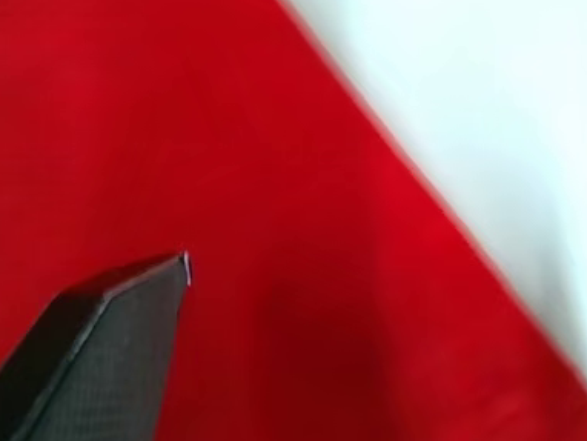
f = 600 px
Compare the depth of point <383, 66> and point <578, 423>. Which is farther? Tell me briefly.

Of point <383, 66> and point <578, 423>, the one sitting further away is point <383, 66>.

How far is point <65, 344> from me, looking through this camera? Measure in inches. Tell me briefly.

Along the camera's viewing axis, point <65, 344> is 2.6 inches out.

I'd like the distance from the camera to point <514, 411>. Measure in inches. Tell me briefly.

The distance from the camera to point <514, 411> is 4.0 inches.

